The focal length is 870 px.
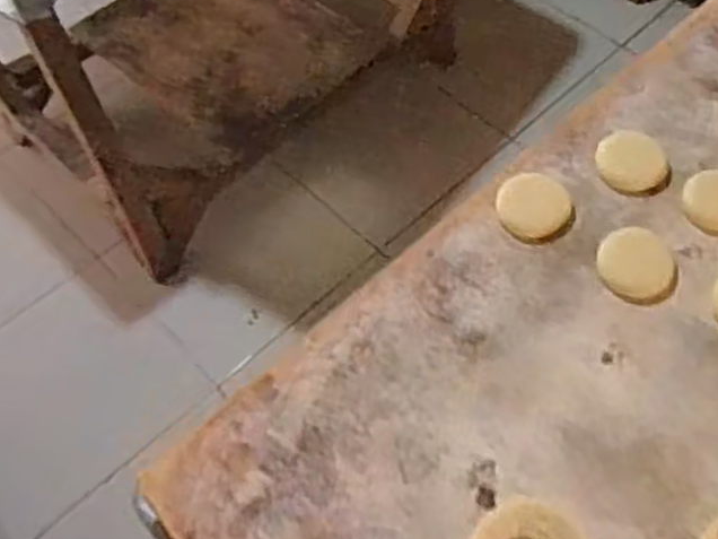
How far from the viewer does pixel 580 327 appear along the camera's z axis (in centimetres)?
57.2

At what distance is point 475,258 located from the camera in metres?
0.606

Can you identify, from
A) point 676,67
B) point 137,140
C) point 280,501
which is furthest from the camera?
point 137,140

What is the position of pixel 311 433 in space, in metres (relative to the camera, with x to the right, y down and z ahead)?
(-0.027, 0.100, 0.555)

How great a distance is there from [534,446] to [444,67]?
1.494 meters

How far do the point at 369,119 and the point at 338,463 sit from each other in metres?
1.439

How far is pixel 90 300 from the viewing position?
177.0 cm

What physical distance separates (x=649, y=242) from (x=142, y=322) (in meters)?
1.309

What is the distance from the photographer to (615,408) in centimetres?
54.1

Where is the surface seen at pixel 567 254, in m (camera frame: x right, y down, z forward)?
(0.148, -0.011, 0.601)

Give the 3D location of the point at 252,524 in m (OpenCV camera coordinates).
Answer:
(-0.059, 0.146, 0.529)

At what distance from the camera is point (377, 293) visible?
0.603 m

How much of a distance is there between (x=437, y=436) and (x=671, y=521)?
0.145 metres

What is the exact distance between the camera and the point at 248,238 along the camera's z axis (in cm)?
179.9

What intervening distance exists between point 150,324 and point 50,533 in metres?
0.390

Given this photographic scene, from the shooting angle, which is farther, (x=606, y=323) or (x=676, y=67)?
(x=676, y=67)

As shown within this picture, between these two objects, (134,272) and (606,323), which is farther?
(134,272)

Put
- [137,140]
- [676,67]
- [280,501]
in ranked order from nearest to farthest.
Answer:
[280,501], [676,67], [137,140]

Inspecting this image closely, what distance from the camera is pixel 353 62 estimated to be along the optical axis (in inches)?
75.20

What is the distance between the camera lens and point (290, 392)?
1.871 feet

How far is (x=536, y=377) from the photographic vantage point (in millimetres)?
556

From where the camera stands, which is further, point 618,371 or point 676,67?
point 676,67

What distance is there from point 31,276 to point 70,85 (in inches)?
22.61
